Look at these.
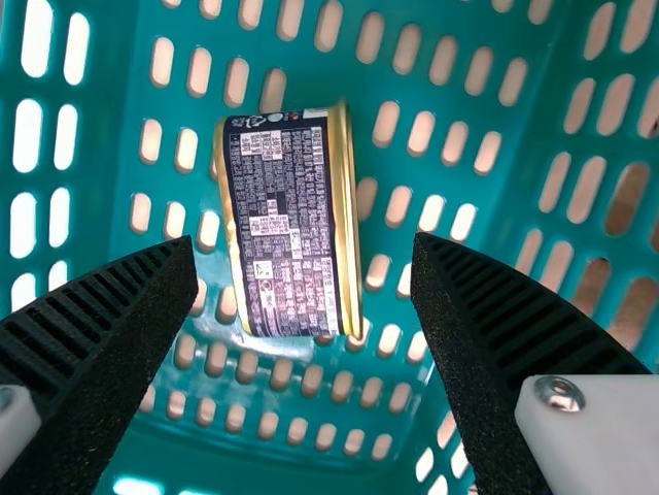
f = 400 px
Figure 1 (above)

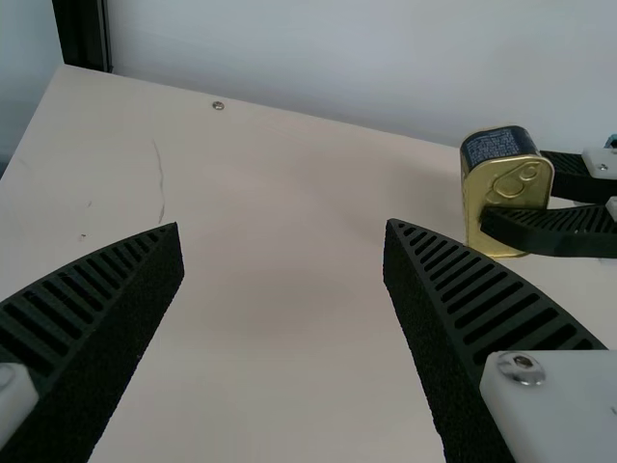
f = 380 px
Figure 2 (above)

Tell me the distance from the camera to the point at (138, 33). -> roughly 16.8 in
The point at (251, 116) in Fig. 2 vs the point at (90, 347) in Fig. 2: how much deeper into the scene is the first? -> roughly 14.8 in
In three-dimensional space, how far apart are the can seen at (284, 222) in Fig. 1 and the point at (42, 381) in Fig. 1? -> roughly 3.7 in
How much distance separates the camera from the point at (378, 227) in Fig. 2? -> roughly 16.4 in
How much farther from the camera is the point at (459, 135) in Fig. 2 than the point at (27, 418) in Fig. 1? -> 21.2 in
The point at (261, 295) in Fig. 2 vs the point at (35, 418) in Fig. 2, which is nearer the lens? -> the point at (35, 418) in Fig. 2
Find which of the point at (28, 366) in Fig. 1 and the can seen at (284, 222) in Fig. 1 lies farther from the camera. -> the can seen at (284, 222) in Fig. 1
